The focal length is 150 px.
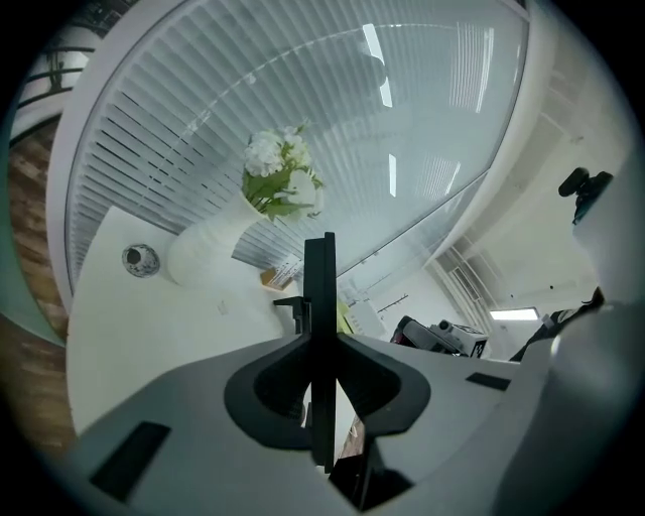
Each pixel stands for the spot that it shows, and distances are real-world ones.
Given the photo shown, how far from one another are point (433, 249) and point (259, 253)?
2.605 metres

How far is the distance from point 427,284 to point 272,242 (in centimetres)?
412.3

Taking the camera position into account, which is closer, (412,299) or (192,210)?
(192,210)

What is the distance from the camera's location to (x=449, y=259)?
3006 mm

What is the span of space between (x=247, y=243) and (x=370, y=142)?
44.2cm

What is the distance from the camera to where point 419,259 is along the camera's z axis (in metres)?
2.197

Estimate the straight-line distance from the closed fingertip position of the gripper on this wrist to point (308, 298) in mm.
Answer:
31

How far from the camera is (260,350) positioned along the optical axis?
0.080m

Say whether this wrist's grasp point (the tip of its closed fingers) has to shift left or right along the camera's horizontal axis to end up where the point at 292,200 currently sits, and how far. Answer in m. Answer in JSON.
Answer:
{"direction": "left", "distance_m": 0.042}

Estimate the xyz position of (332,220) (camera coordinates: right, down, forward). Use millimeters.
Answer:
(40, -144, 524)

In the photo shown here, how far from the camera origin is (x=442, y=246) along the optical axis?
7.683 ft

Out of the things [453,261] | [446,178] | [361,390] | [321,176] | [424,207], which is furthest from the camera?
[453,261]

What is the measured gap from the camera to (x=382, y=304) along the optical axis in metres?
3.620

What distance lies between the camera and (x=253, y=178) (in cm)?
16.0

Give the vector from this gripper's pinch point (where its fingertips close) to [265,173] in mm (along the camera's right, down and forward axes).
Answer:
(-69, -150, 39)

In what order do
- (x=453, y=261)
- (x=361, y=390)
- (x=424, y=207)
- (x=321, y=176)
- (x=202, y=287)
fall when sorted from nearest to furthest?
(x=361, y=390) < (x=202, y=287) < (x=321, y=176) < (x=424, y=207) < (x=453, y=261)

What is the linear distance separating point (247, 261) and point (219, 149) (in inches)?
13.96

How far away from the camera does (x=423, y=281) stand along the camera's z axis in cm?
341.1

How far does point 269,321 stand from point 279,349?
346 mm

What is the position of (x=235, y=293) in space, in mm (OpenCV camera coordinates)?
(-209, 80, 340)

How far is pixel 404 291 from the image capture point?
351.5 centimetres

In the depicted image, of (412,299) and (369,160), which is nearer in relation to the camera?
(369,160)

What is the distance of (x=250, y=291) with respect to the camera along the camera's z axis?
0.396 metres

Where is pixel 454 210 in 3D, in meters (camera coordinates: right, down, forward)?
(1.197, -0.458, 1.073)

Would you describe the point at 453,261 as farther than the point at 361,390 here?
Yes

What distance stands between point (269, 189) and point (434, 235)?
1825 millimetres

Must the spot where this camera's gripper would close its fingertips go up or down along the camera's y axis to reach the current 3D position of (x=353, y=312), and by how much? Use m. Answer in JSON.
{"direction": "down", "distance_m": 0.386}
